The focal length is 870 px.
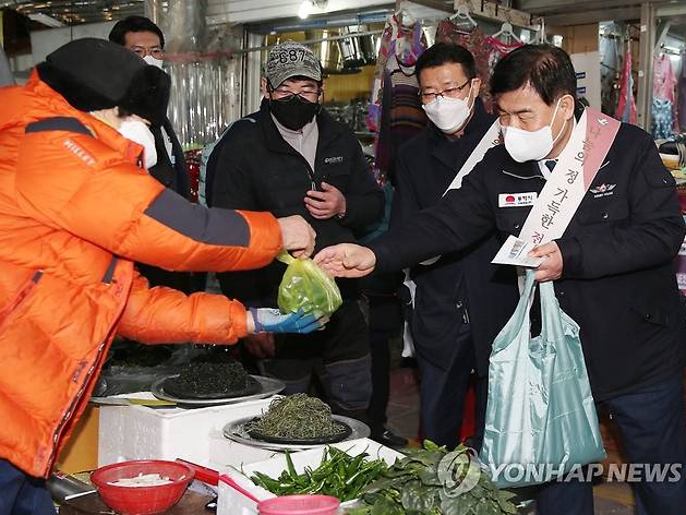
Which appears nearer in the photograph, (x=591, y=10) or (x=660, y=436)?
(x=660, y=436)

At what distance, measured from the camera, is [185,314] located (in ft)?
7.81

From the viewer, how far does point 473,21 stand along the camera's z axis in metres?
5.54

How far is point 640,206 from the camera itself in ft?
8.80

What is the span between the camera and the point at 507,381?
2.55m

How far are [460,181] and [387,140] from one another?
1452mm

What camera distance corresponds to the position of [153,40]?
391 cm

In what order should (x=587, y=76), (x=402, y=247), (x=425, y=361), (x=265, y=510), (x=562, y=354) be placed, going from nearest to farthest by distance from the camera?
(x=265, y=510), (x=562, y=354), (x=402, y=247), (x=425, y=361), (x=587, y=76)

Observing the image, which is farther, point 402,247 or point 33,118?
point 402,247

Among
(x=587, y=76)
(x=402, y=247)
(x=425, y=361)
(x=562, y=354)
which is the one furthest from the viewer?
(x=587, y=76)

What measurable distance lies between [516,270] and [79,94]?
1879mm

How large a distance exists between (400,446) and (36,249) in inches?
124

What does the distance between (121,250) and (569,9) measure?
5719mm

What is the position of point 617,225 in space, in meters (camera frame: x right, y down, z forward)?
(0.86, -0.10, 2.71)

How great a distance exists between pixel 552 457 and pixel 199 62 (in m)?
4.61

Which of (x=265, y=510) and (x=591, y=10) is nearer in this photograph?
(x=265, y=510)

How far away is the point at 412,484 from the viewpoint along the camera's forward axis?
1.98 meters

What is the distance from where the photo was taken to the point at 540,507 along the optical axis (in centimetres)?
301

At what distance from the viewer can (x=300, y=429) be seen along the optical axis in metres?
2.49

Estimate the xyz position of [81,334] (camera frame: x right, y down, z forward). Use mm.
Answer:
(-602, 177, 1994)

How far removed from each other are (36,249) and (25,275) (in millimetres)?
65

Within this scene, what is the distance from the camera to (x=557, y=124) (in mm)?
2764

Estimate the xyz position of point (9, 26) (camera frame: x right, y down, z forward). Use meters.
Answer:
(-2.65, -1.83, 6.87)
